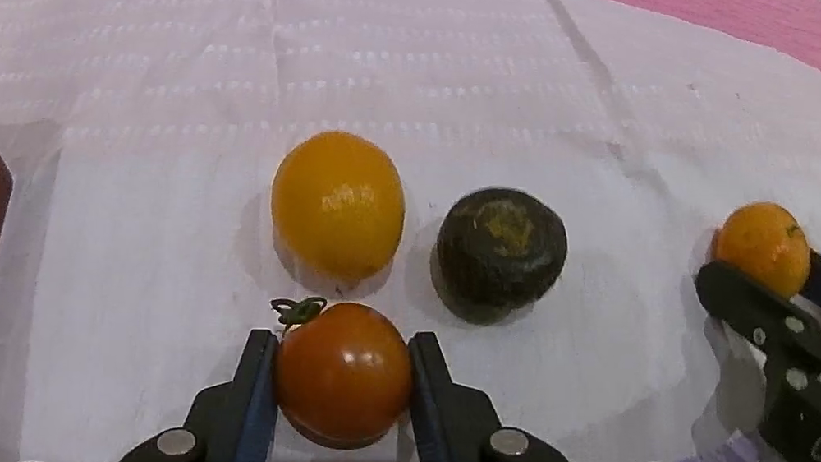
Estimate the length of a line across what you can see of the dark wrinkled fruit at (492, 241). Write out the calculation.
True size ~ 3.5 cm
Edge pixels: (470, 194), (524, 307)
Size in the image = sqrt((524 - 470)**2 + (307 - 194)**2) = 125 px
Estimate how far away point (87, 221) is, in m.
0.144
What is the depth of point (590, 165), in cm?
17.6
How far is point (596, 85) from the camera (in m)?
0.199
